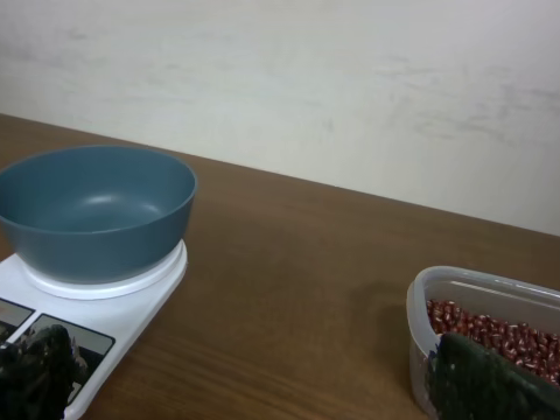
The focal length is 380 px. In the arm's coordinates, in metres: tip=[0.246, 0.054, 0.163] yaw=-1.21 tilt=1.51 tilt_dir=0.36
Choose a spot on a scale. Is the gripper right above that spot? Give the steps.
Scale: pixel (15, 301)
Going straight down, the gripper lands: below the image
Gap right in the image ≈ -0.183 m
Gap up in the image ≈ 0.164 m
Image right, in the arm's axes = (cos(yaw), sin(yaw)) = (cos(-1.21), sin(-1.21)) = (0.353, -0.936)
Image up, in the arm's axes = (-sin(yaw), cos(yaw)) = (0.936, 0.353)
Move = gap right · image right + gap up · image up = -0.183 · (0.353, -0.936) + 0.164 · (0.936, 0.353) = (0.089, 0.229) m
Goal = tip + move = (0.246, 0.054) + (0.089, 0.229) = (0.335, 0.283) m
Distance to move = √(0.089² + 0.229²) = 0.246 m
Lined up (within 0.02 m)? 0.246 ≥ 0.02, so no
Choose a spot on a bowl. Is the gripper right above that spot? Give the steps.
Bowl: pixel (90, 203)
Going straight down, the gripper lands: below the image
Gap right in the image ≈ -0.166 m
Gap up in the image ≈ 0.282 m
Image right, in the arm's axes = (cos(yaw), sin(yaw)) = (cos(-1.21), sin(-1.21)) = (0.353, -0.936)
Image up, in the arm's axes = (-sin(yaw), cos(yaw)) = (0.936, 0.353)
Move = gap right · image right + gap up · image up = -0.166 · (0.353, -0.936) + 0.282 · (0.936, 0.353) = (0.205, 0.255) m
Goal = tip + move = (0.246, 0.054) + (0.205, 0.255) = (0.451, 0.309) m
Distance to move = √(0.205² + 0.255²) = 0.327 m
Lined up (within 0.02 m)? 0.327 ≥ 0.02, so no
